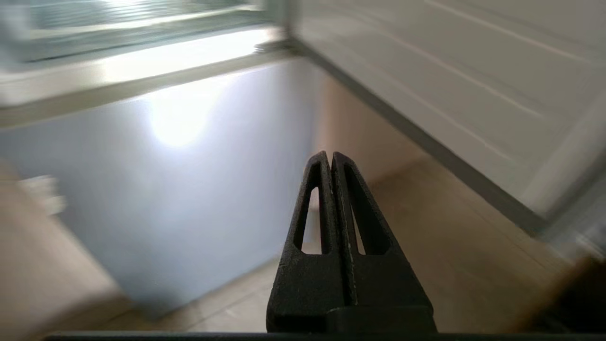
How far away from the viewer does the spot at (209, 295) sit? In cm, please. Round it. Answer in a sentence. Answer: In camera coordinates, the spot at (209, 295) has a depth of 107 cm.
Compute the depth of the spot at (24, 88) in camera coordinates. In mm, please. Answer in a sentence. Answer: The camera is separated from the spot at (24, 88) by 494 mm.
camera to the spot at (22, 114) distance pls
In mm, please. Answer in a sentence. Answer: The z-distance from the camera to the spot at (22, 114) is 519 mm.
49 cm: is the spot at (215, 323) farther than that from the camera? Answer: Yep
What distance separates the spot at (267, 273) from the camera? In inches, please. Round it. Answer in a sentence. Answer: The distance from the camera to the spot at (267, 273) is 44 in.
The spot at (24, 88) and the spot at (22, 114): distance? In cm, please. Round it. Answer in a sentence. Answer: A straight line from the spot at (24, 88) to the spot at (22, 114) would be 5 cm long.
